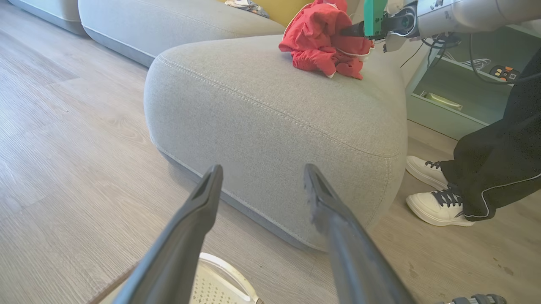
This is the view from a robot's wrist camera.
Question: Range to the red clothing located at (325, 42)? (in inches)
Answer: 16.5 inches.

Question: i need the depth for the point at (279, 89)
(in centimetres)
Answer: 35.9 centimetres.

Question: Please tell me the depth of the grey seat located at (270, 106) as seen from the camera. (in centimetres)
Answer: 34.2 centimetres.

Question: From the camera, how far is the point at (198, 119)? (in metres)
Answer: 0.401 metres.

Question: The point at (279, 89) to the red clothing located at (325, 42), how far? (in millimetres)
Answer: 161 millimetres.

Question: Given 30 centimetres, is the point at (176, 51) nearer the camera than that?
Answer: No.

